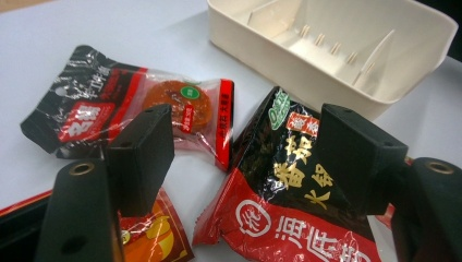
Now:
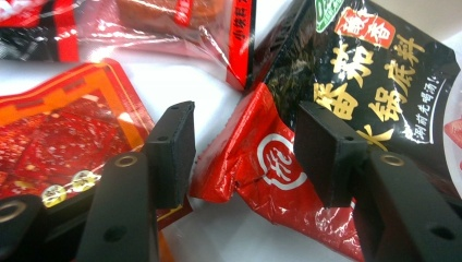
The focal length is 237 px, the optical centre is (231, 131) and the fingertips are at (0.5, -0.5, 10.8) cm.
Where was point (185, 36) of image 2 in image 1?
[187, 138]
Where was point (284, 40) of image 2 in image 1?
[250, 139]
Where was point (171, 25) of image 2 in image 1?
[179, 132]
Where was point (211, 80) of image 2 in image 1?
[205, 164]
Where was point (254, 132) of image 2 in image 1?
[232, 199]
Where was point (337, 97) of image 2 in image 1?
[290, 172]
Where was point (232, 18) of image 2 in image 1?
[217, 123]
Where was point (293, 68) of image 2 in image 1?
[258, 155]
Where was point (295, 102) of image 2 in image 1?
[261, 176]
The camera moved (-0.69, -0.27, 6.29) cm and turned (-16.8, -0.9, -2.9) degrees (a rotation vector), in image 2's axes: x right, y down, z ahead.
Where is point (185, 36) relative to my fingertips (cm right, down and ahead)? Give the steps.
In image 1: (187, 138)
Lens distortion: small
Without the rotation = (187, 138) rotated by (16.8, 0.9, 2.9) degrees = (191, 65)
Shift in y = 65 - 36 = 29 px
Pixels from centre = 65 - 131 = -66 px
Depth = (focal length × move down - pixels from centre × move ahead) / shift = (237 × (-0.27) - (-66) × 6.29) / 29 = (-63.99 - (-415.14)) / 29 = 351.15 / 29 = 12.1 cm
Right of the camera = (x - centre x) × depth / focal length = (185 - 231) × 12.1 / 237 = -2.3 cm
Down from the camera = (y - centre y) × depth / focal length = (36 - 131) × 12.1 / 237 = -4.9 cm
Offset = (right, down, depth) - fingertips = (-2.3, -4.9, 12.1) - (0.5, -0.5, 10.8) = (-2.8, -4.4, 1.3) cm
Would closing now pinch that exact spot? no
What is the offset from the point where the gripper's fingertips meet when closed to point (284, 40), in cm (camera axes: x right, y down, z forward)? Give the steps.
In image 1: (250, 139)
Lens distortion: small
Without the rotation = (250, 139) rotated by (16.8, 0.9, 2.9) degrees = (256, 69)
Shift in y = 69 - 40 = 29 px
Pixels from centre = 69 - 131 = -62 px
Depth = (focal length × move down - pixels from centre × move ahead) / shift = (237 × (-0.27) - (-62) × 6.29) / 29 = (-63.99 - (-389.98)) / 29 = 325.99 / 29 = 11.2 cm
Right of the camera = (x - centre x) × depth / focal length = (284 - 231) × 11.2 / 237 = 2.5 cm
Down from the camera = (y - centre y) × depth / focal length = (40 - 131) × 11.2 / 237 = -4.3 cm
Offset = (right, down, depth) - fingertips = (2.5, -4.3, 11.2) - (0.5, -0.5, 10.8) = (2.0, -3.8, 0.4) cm
Would closing now pinch that exact spot? no
